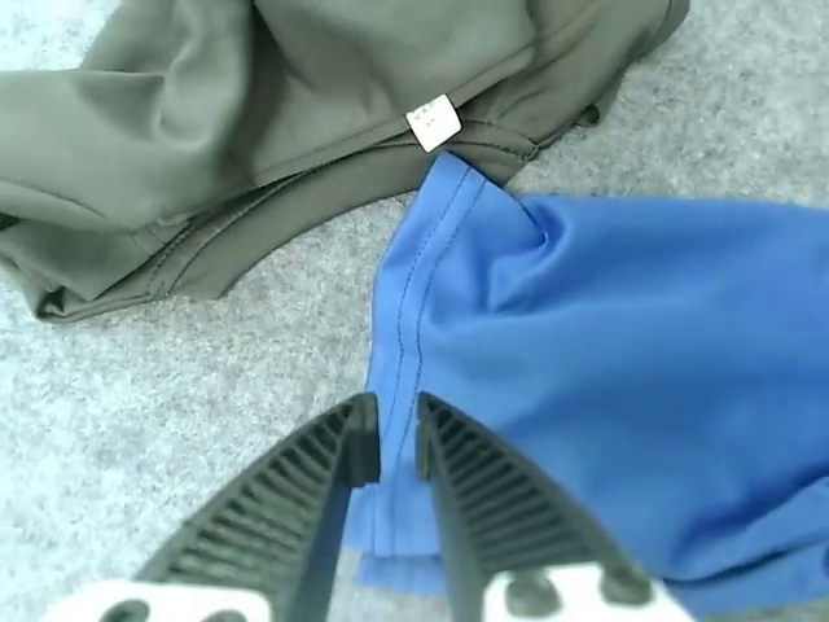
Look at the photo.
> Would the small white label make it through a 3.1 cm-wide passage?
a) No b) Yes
b
